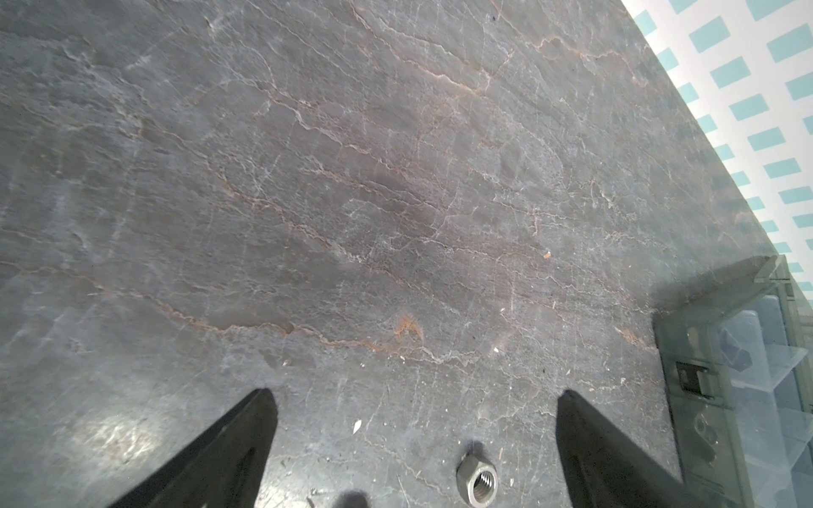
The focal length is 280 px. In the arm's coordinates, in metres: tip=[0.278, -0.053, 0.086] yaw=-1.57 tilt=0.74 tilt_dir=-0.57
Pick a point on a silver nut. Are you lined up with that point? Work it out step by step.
Silver nut: at (478, 480)
Where the gripper would land if lowered straight down: (348, 358)
Error right in the image ≈ 0.088 m
Error up in the image ≈ -0.082 m
Image right, in the arm's axes = (cos(yaw), sin(yaw)) = (cos(-1.57), sin(-1.57)) = (0.001, -1.000)
Image up, in the arm's axes = (-sin(yaw), cos(yaw)) = (1.000, 0.001)
Move = error right × image right + error up × image up = 0.088 × (0.001, -1.000) + (-0.082) × (1.000, 0.001) = (-0.082, -0.088) m
New position = tip + move = (0.278, -0.053) + (-0.082, -0.088) = (0.196, -0.141) m
Distance to move = √((-0.082)² + (-0.088)²) = 0.120 m
Lined up (within 0.02 m)? 0.120 ≥ 0.02, so no
